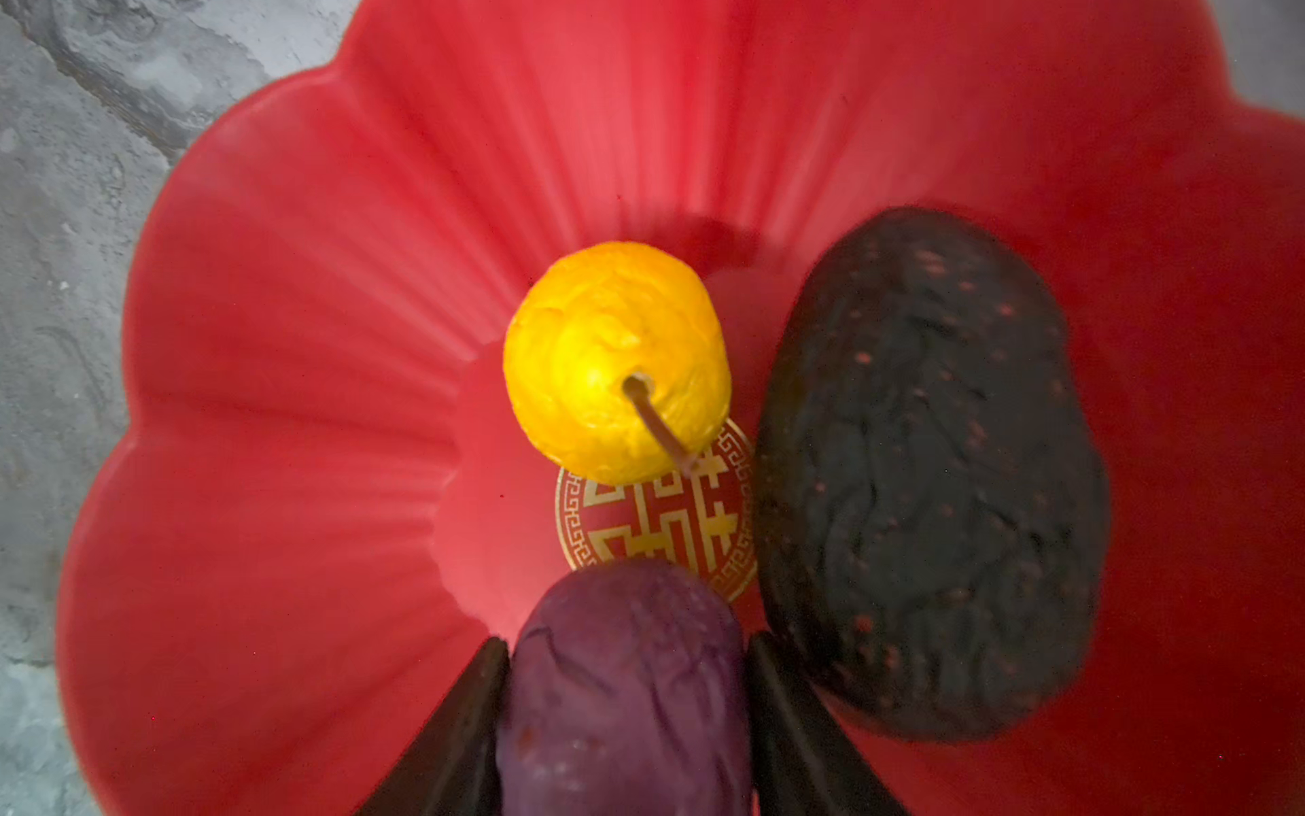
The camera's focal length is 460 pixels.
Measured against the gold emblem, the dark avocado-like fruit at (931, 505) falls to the right in the image.
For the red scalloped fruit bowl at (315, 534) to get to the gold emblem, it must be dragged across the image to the right.
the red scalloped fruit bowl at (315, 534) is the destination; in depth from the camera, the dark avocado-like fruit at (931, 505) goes farther
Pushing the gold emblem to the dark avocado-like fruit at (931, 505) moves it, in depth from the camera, closer
